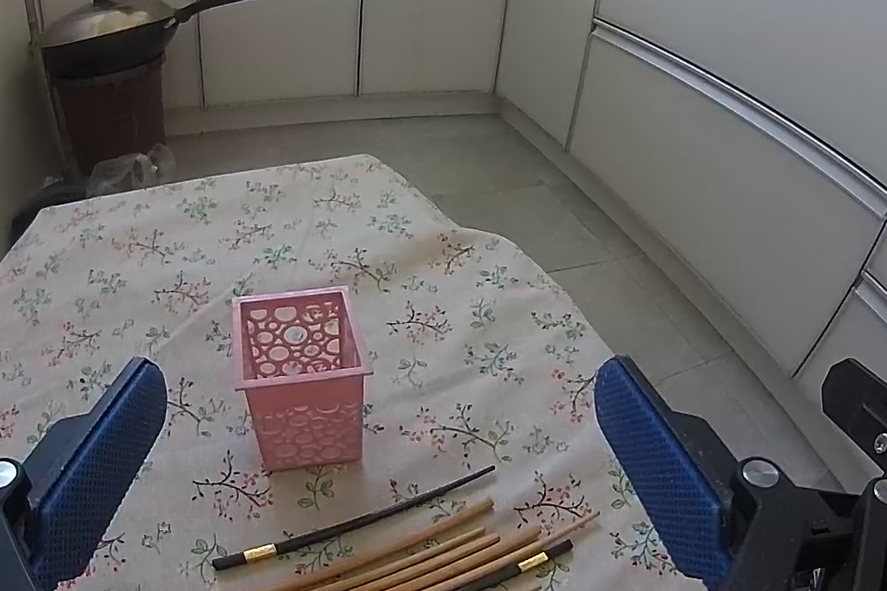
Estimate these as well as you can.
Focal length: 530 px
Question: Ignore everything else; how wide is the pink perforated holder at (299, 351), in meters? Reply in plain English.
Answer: The width across the pink perforated holder at (299, 351) works out to 0.076 meters.

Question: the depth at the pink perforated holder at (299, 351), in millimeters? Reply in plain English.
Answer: Measured from the camera, the pink perforated holder at (299, 351) is 354 millimeters away.

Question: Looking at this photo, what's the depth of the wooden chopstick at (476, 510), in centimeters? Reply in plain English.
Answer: The wooden chopstick at (476, 510) has a depth from the camera of 30.7 centimeters.

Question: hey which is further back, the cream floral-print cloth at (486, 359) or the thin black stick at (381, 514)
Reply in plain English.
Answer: Of the cream floral-print cloth at (486, 359) and the thin black stick at (381, 514), the camera is farther from the cream floral-print cloth.

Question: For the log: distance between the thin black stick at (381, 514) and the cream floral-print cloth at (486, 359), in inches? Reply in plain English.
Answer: A straight line from the thin black stick at (381, 514) to the cream floral-print cloth at (486, 359) would be 6.6 inches long.

